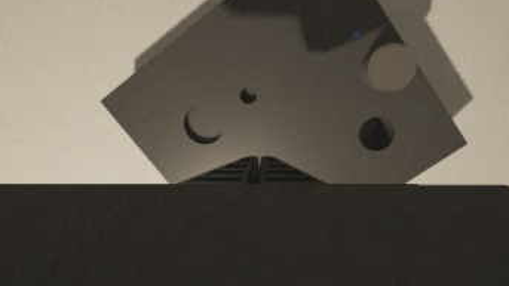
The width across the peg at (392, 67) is 3.0 cm.
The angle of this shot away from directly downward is 15 deg.
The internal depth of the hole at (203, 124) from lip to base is 0.6 cm.
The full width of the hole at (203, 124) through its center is 3.0 cm.
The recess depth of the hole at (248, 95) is 0.9 cm.
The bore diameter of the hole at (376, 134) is 2.5 cm.
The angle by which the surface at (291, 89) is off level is 0 deg.
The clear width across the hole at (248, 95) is 1.2 cm.
